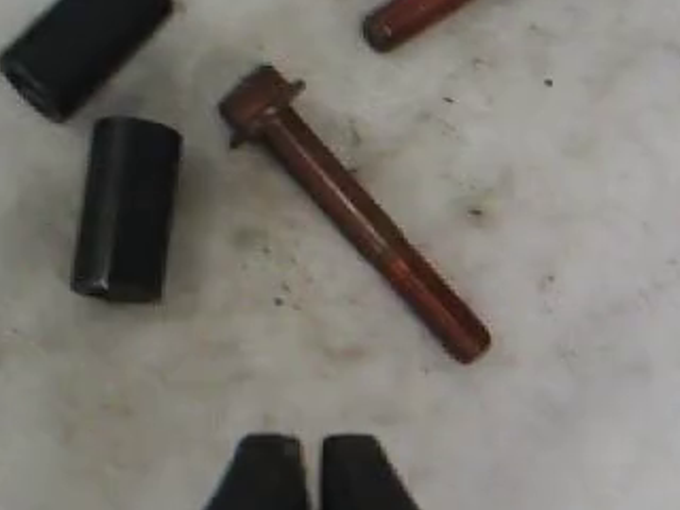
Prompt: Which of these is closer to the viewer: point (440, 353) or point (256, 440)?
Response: The closer one is point (256, 440).

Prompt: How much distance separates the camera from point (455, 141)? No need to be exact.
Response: Estimated at 0.23 metres.

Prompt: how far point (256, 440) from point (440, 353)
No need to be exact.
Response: Just about 0.11 metres.

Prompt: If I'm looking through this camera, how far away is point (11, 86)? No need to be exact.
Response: The camera is 0.21 metres from point (11, 86).

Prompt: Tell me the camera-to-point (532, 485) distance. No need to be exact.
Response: Around 0.22 metres.

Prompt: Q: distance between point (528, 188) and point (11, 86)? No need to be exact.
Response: They're about 0.11 metres apart.

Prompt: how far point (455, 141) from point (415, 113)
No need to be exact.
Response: Best guess: 0.01 metres.

